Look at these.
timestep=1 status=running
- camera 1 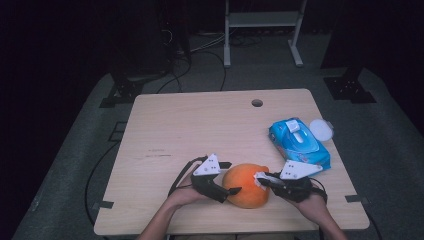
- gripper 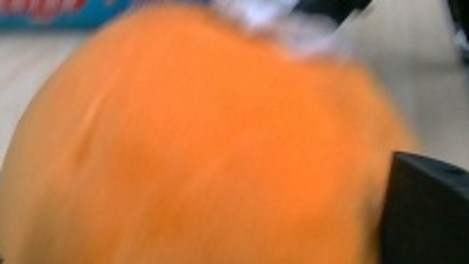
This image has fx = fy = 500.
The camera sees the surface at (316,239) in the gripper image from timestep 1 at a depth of 0.102 m.
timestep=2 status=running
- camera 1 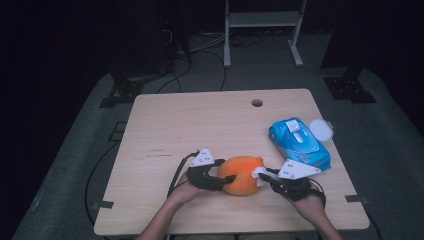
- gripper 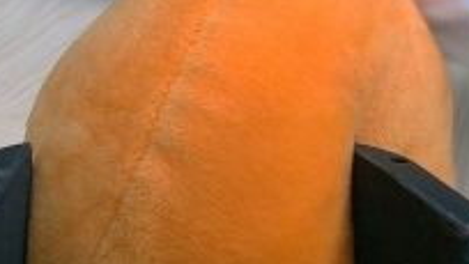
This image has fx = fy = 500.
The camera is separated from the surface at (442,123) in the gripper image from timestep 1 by 0.283 m.
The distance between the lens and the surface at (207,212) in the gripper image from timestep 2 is 0.075 m.
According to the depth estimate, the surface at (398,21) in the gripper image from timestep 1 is 0.358 m from the camera.
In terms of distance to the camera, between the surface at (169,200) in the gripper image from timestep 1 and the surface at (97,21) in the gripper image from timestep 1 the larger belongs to the surface at (97,21) in the gripper image from timestep 1.
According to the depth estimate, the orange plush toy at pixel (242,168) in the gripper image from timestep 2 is 0.077 m from the camera.
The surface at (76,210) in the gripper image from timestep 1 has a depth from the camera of 0.098 m.
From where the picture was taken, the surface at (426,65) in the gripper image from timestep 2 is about 0.106 m away.
